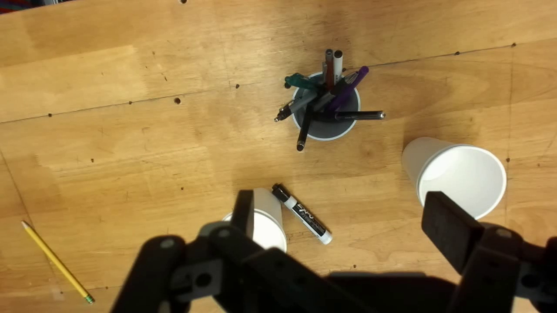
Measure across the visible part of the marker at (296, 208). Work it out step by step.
True size ≈ 12.3 cm
Edges: (273, 185), (330, 241)
Size in pixels = √((330 − 273)² + (241 − 185)²) = 80 px
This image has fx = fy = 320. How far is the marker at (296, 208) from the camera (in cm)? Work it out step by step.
Depth = focal length × true size / size in pixels = 320 × 12.3 / 80 = 49.2 cm
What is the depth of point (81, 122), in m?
0.478
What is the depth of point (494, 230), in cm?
11.8
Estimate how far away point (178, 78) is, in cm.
45.0
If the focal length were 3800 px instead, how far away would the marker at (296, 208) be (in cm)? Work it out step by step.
Depth = focal length × true size / size in pixels = 3800 × 12.3 / 80 = 584.2 cm
